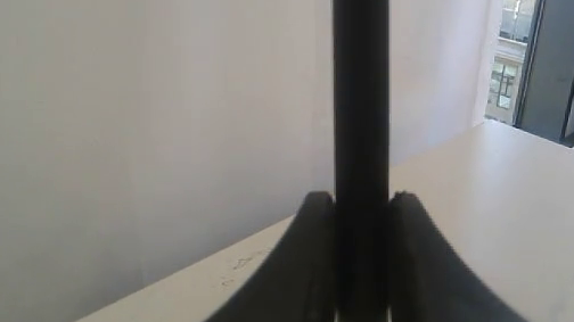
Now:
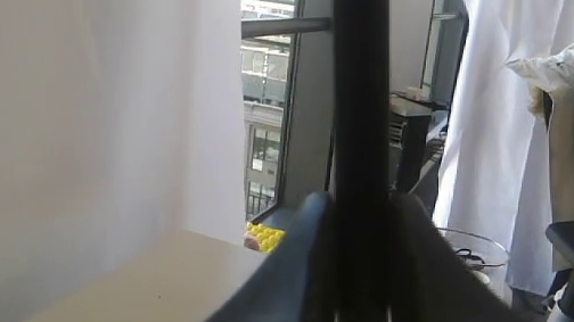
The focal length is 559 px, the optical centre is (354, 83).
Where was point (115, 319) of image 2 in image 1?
[460, 168]
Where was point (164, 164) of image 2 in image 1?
[472, 70]
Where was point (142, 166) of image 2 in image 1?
[459, 69]
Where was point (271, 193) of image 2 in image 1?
[508, 117]
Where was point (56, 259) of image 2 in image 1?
[407, 128]
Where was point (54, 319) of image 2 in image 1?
[420, 162]
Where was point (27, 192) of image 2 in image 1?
[397, 78]
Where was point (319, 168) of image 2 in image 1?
[559, 98]
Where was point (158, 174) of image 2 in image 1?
[467, 77]
